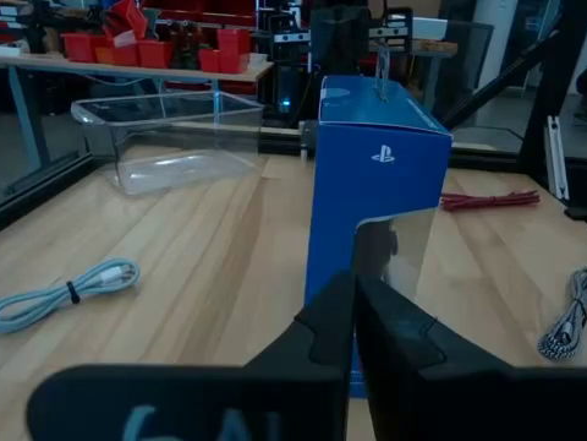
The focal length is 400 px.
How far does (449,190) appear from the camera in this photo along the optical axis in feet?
2.016

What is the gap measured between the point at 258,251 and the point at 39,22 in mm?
2698

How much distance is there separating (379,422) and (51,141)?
3981 millimetres

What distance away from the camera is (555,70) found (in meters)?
0.626

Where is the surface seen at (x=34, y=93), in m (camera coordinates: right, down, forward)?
(-1.706, -0.837, 2.740)

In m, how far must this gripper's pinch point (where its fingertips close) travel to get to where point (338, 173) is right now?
0.098

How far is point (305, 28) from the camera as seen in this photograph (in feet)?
1.774

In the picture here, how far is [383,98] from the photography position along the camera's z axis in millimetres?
245

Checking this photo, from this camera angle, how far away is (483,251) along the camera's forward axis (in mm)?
450

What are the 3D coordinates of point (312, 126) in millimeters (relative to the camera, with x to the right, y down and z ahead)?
(38, -182, 775)

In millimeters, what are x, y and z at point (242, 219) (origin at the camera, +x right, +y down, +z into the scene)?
(-62, -1, 499)

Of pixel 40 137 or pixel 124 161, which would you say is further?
pixel 40 137

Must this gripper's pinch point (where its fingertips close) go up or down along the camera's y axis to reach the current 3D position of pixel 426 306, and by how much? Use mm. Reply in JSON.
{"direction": "down", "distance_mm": 60}

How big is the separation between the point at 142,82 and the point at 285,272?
2909 mm

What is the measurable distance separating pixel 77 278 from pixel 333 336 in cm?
34.3

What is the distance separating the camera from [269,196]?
56.4 cm

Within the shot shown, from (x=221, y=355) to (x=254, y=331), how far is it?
0.034 m

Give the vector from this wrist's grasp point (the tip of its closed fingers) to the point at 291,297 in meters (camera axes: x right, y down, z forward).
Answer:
(-0.020, 0.050, 0.258)

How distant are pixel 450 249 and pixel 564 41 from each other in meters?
0.437

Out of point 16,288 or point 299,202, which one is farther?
point 299,202

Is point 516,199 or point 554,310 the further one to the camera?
point 516,199

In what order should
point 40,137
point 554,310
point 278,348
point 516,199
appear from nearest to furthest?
point 278,348 → point 554,310 → point 516,199 → point 40,137

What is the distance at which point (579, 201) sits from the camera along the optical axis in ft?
2.312

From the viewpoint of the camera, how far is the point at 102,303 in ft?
1.149

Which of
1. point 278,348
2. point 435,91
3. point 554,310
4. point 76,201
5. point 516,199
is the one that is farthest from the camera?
point 435,91

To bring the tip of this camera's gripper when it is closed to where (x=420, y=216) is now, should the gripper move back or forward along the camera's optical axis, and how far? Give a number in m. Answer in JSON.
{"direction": "forward", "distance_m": 0.096}

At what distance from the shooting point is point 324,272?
0.736 feet
